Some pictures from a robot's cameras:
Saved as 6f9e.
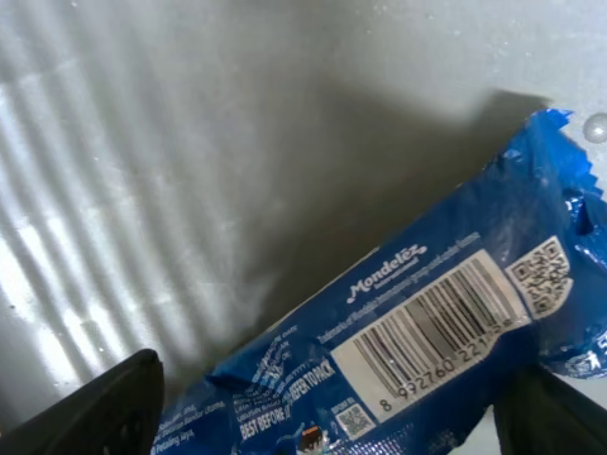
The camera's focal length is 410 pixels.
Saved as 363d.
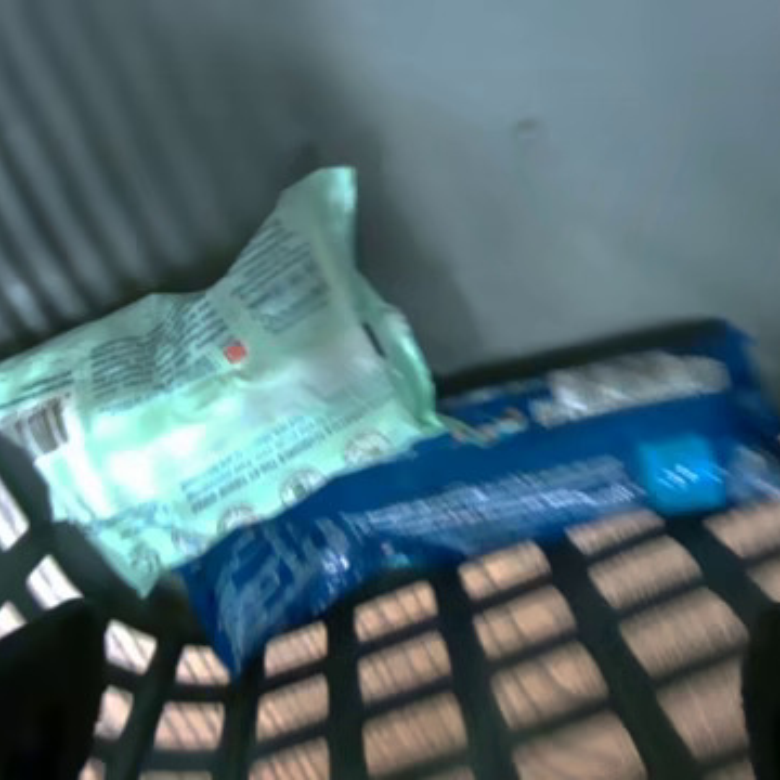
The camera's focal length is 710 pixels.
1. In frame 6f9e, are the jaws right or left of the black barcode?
left
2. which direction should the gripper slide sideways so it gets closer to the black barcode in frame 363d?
left
